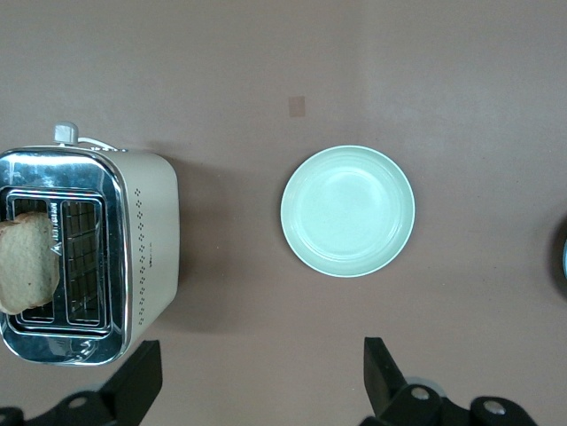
**Determine whether the pale mint-green plate located at (346, 210) is narrower than 100 millimeters.
a: No b: Yes**
a

**I want to know how far the toaster located at (145, 240) is from the pale mint-green plate located at (346, 210).
a: 603 millimeters b: 138 millimeters c: 288 millimeters**
c

